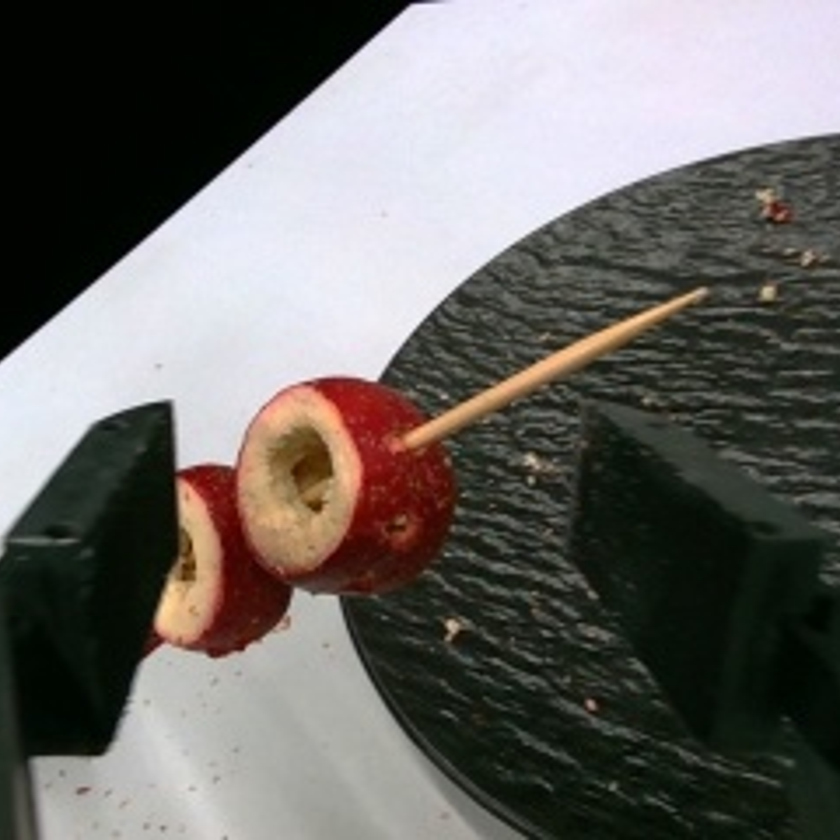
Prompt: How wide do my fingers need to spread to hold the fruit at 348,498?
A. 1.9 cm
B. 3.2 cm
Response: B

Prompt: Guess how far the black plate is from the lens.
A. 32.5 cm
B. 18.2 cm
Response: B

